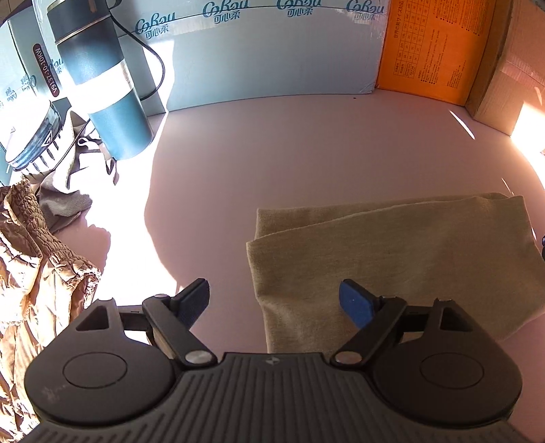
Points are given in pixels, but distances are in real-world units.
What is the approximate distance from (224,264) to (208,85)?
250 mm

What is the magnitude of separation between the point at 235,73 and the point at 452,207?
0.305 metres

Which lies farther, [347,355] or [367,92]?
[367,92]

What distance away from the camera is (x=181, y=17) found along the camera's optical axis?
0.212m

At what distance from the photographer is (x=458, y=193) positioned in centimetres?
23.0

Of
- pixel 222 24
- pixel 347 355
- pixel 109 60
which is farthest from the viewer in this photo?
pixel 222 24

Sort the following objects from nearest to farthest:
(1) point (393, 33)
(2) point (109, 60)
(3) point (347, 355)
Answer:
(3) point (347, 355)
(2) point (109, 60)
(1) point (393, 33)

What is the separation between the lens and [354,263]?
0.609 ft

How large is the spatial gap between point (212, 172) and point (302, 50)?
20.1 centimetres

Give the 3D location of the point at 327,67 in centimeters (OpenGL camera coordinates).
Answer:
(7.4, 21.3, -30.0)

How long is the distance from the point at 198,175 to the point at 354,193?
6.15 inches

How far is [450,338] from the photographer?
58mm

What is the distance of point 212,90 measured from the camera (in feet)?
1.024

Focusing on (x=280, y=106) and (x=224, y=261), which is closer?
(x=224, y=261)

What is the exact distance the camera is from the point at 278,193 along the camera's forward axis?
234mm

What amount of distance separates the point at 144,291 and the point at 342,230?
0.169 m

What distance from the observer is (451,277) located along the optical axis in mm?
171

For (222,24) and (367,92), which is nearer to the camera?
(222,24)

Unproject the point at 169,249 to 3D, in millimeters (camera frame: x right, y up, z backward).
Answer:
(-89, -23, -203)

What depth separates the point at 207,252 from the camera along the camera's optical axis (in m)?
0.201

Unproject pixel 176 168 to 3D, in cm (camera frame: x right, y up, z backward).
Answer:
(-10.5, 5.8, -25.8)

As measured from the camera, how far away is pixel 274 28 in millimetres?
244

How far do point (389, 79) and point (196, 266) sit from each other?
1.301 ft
